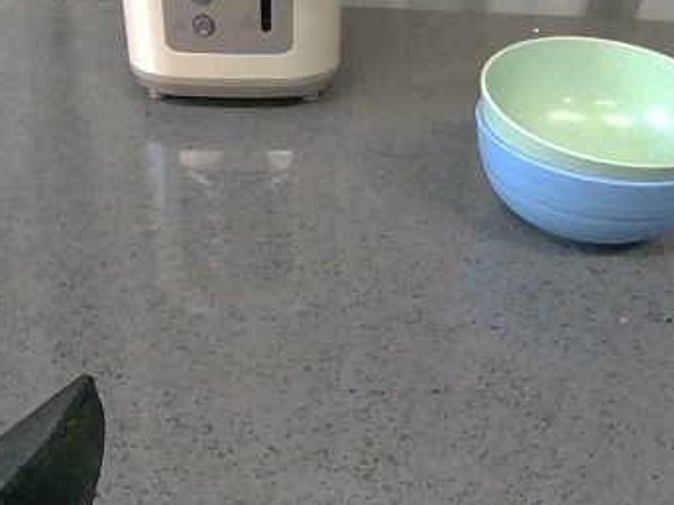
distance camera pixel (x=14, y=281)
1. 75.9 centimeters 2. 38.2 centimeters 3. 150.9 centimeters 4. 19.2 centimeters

2. 38.2 centimeters

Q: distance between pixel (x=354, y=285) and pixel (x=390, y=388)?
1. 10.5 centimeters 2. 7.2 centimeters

2. 7.2 centimeters

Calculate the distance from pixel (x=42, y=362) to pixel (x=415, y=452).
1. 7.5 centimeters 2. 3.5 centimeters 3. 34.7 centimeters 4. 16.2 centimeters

4. 16.2 centimeters

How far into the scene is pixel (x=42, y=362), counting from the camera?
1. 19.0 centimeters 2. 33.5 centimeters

2. 33.5 centimeters

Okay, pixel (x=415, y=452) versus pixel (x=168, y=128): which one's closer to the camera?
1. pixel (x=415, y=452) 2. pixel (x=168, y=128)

1. pixel (x=415, y=452)

